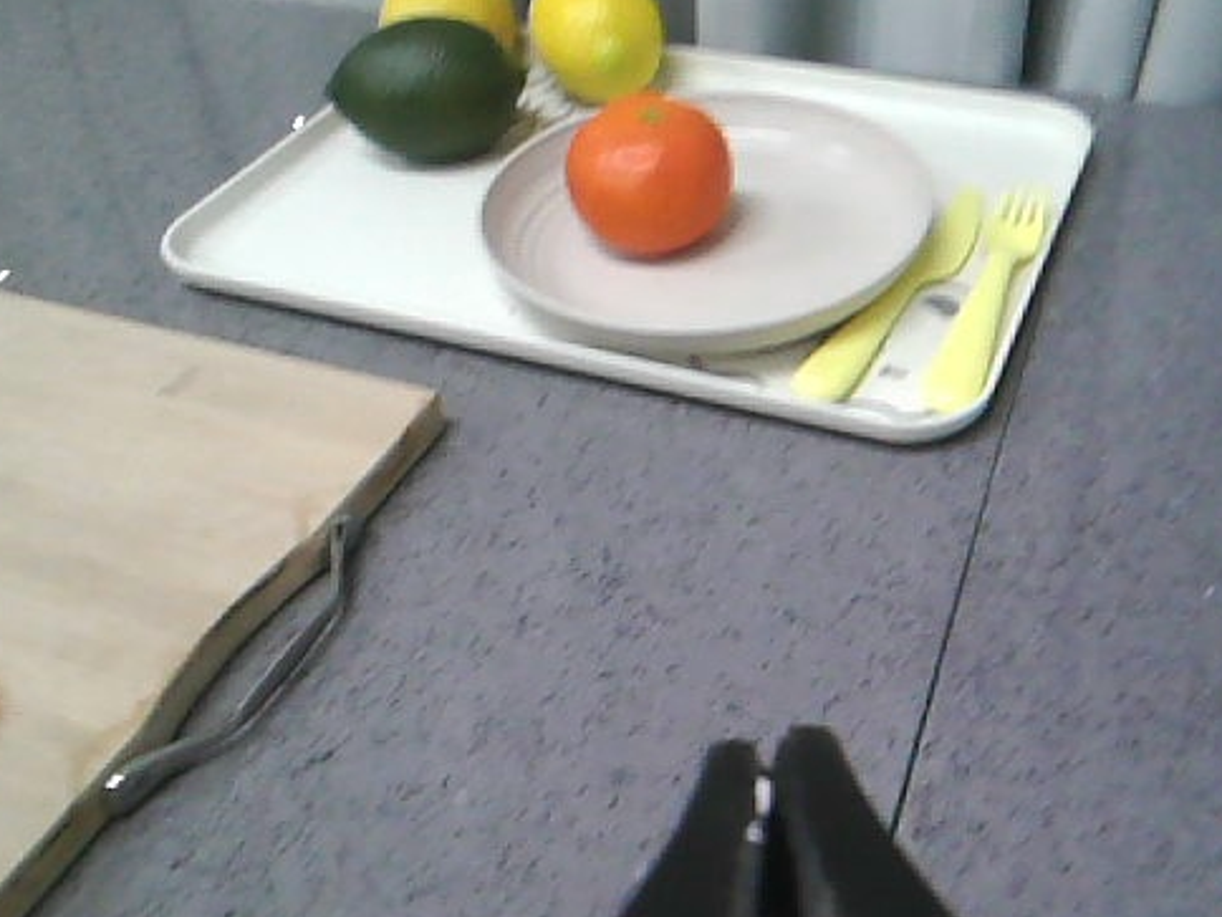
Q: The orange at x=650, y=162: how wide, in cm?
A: 6.7 cm
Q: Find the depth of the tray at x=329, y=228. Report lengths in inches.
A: 22.9 in
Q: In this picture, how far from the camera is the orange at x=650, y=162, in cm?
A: 51.5 cm
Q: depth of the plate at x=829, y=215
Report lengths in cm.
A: 58.2 cm
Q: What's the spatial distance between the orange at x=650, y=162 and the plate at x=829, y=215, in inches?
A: 4.0 in
